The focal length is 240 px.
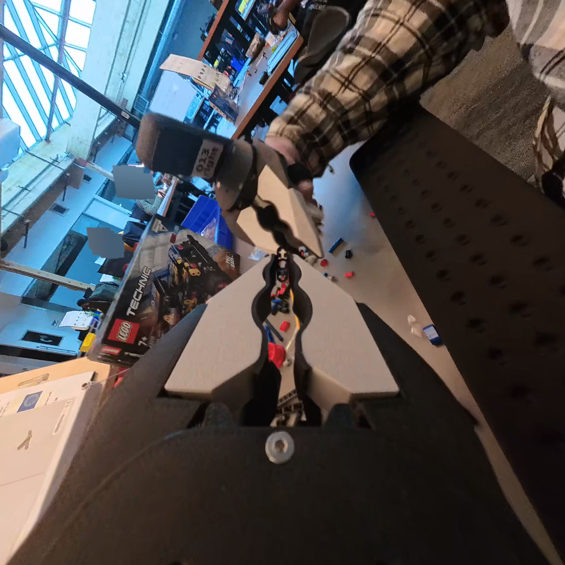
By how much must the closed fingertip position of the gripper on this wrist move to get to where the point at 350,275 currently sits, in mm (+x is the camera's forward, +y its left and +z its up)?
(125, -79, -7)

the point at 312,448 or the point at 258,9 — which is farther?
the point at 258,9

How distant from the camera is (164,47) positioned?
465.5 centimetres

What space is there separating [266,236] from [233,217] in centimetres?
5.7

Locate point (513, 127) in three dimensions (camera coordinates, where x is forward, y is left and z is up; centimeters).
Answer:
(90.8, -88.4, 59.2)

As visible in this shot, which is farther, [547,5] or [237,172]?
[237,172]

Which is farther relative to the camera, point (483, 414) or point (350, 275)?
point (350, 275)

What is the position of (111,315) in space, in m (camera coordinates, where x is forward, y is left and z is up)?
(0.315, 0.228, -0.044)

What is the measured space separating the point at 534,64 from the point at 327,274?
225 millimetres

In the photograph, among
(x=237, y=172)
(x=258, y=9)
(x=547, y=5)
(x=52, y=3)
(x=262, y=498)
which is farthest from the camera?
(x=52, y=3)

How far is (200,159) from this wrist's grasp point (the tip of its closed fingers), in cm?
15.9

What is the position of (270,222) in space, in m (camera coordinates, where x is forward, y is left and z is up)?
(0.241, 0.012, 0.061)

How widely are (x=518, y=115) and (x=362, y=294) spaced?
123.2 centimetres

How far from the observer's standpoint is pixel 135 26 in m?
4.685

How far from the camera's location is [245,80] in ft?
6.349

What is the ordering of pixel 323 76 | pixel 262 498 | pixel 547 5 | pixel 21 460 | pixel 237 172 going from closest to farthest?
pixel 262 498
pixel 547 5
pixel 237 172
pixel 323 76
pixel 21 460

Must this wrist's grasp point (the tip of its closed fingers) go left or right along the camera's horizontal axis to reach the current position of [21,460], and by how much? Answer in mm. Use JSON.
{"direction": "left", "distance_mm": 324}

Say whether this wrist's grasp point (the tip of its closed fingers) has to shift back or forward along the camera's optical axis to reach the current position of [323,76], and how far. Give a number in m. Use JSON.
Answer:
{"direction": "forward", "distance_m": 0.121}

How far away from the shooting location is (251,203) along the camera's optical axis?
0.255m

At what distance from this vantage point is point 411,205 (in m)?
0.232

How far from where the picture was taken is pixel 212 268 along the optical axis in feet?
1.549

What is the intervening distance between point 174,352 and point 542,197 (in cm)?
23.8

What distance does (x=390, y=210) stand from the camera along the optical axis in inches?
9.80

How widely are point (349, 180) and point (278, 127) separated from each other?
0.431 feet

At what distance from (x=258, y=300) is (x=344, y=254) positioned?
0.227 meters

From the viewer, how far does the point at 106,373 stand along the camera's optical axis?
39.0 centimetres

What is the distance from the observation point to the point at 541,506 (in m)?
0.116
